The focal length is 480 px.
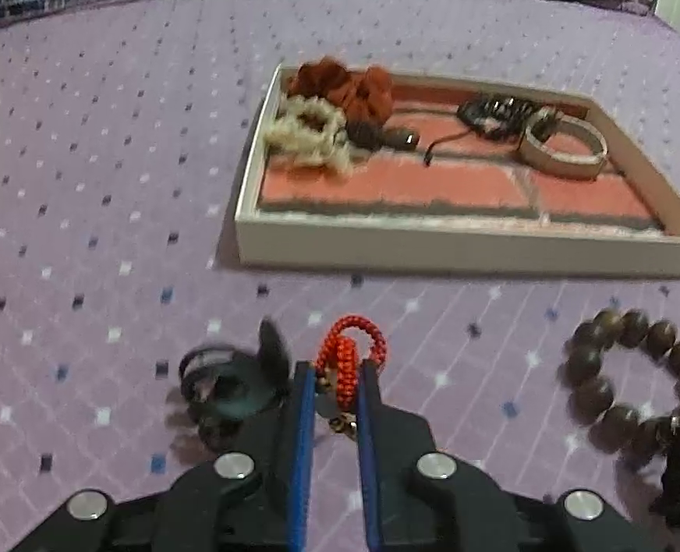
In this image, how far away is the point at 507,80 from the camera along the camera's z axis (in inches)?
20.41

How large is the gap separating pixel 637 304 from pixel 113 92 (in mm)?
531

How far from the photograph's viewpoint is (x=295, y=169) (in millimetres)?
352

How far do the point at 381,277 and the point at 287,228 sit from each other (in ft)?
0.20

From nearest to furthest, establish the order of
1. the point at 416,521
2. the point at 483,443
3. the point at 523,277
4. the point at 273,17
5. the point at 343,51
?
the point at 416,521
the point at 483,443
the point at 523,277
the point at 343,51
the point at 273,17

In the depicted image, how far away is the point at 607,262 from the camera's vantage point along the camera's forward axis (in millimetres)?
277

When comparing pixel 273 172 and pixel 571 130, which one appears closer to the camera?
pixel 273 172

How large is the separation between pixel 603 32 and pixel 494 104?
655 mm

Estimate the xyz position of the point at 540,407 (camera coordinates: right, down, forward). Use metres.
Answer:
(0.098, 0.065, 0.216)

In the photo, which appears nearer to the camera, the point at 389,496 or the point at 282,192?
the point at 389,496

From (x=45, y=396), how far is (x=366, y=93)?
328 mm

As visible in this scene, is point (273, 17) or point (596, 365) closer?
point (596, 365)

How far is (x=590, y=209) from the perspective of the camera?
34.1 cm

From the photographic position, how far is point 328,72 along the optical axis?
370 mm

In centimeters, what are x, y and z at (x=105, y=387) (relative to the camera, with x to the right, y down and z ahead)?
(-11.2, 5.5, 20.8)

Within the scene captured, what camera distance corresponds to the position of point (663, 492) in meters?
0.17

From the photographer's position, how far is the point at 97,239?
28.6 cm

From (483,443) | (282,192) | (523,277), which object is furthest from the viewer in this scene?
(282,192)

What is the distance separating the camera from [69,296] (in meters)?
0.25

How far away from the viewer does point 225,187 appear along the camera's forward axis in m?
0.34

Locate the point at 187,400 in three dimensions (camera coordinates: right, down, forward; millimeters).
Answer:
(-61, 50, 182)

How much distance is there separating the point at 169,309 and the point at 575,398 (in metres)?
0.22

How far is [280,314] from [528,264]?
15.0cm
